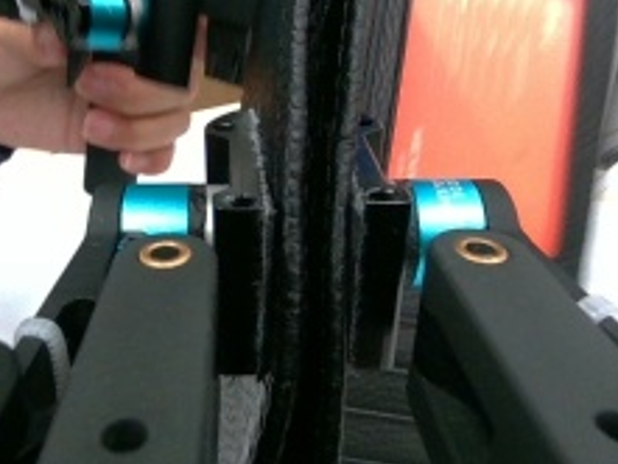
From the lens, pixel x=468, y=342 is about 0.070 meters away.
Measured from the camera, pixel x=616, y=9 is 0.266 meters away.
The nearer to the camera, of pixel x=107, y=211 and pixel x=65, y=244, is pixel x=107, y=211.
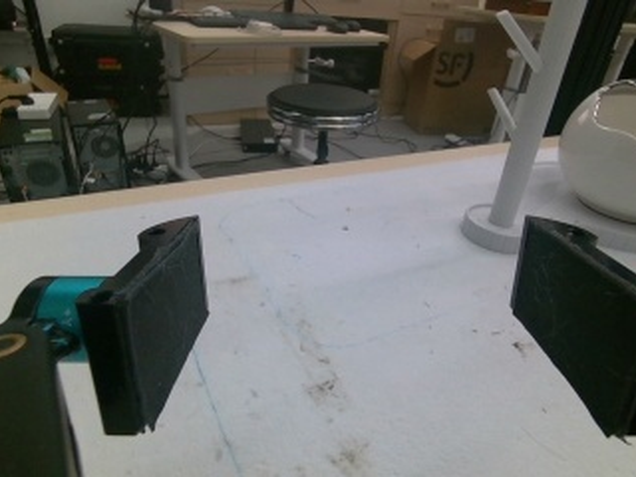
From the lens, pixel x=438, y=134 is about 2.749 meters away.
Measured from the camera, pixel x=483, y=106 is 2.700 meters away.
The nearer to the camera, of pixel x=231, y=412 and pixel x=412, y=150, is pixel x=231, y=412.
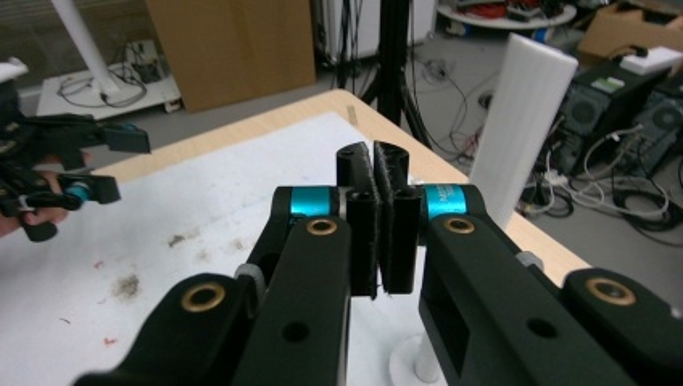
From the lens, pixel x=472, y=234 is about 0.075 meters away.
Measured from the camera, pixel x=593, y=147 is 1.310 meters away.
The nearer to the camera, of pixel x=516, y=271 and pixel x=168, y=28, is pixel x=516, y=271.
